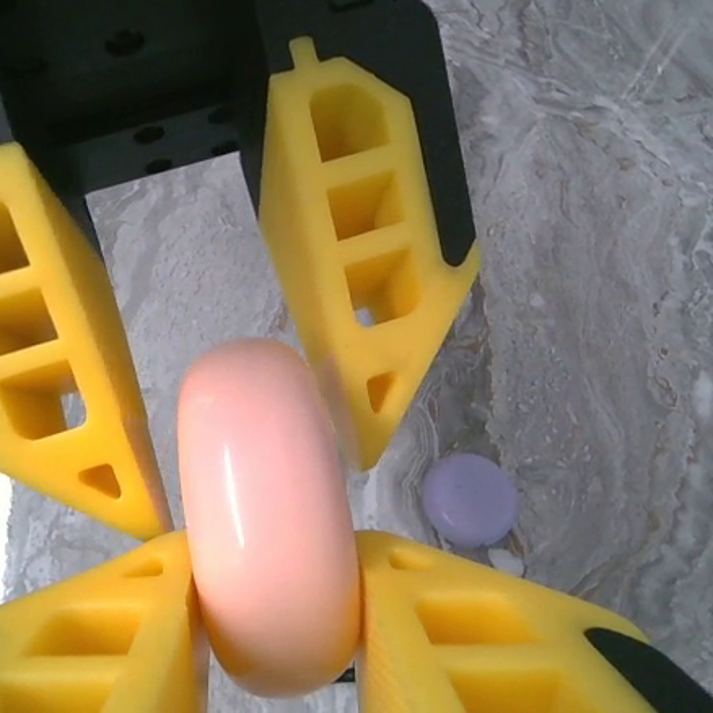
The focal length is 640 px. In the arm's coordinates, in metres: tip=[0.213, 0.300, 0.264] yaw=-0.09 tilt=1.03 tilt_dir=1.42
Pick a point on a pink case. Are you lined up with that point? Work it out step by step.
Pink case: at (269, 536)
Spot straight below the gripper: (279, 563)
Error right in the picture: about -0.003 m
Error up in the picture: about -0.002 m
Picture right, in the arm's axes = (cos(yaw), sin(yaw)) = (cos(-0.09), sin(-0.09)) = (0.996, -0.090)
Picture up, in the arm's axes = (-sin(yaw), cos(yaw)) = (0.090, 0.996)
Move = error right * picture right + error up * picture up = -0.003 * (0.996, -0.090) + (-0.002) * (0.090, 0.996) = (-0.003, -0.002) m
Goal = tip + move = (0.213, 0.300) + (-0.003, -0.002) = (0.210, 0.298) m
Length of the move = sqrt((-0.003)^2 + (-0.002)^2) = 0.004 m
Lined up (within 0.02 m)? 0.004 < 0.02, so yes
